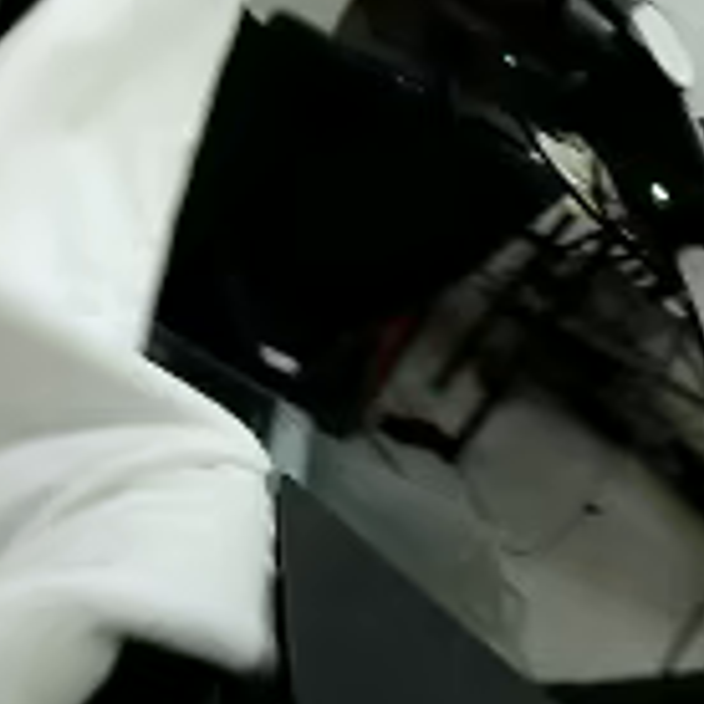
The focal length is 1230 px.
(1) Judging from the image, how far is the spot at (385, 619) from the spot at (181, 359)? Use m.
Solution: 1.13 meters
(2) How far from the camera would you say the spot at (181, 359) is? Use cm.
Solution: 124 centimeters
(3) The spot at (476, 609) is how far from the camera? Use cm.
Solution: 122 centimeters
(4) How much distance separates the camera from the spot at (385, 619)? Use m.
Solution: 0.13 meters
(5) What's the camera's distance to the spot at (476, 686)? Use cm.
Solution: 12 centimeters
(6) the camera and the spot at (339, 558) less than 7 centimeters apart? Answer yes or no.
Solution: no
